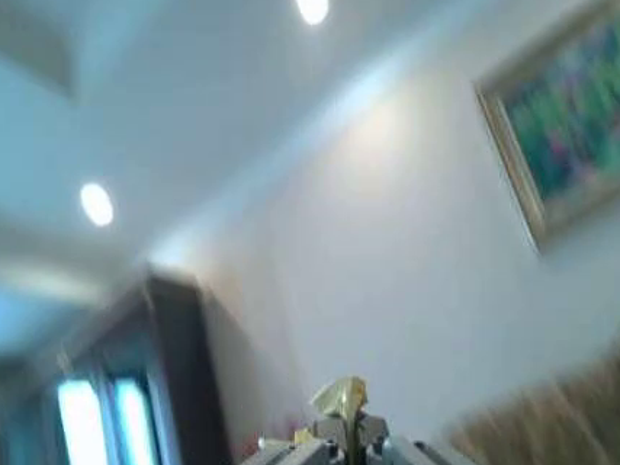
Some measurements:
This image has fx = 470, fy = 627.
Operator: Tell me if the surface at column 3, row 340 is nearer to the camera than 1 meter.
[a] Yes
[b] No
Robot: [b]
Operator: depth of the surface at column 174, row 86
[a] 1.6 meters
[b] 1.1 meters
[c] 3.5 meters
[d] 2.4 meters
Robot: [d]
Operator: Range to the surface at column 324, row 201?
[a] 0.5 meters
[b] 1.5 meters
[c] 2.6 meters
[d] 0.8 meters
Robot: [c]
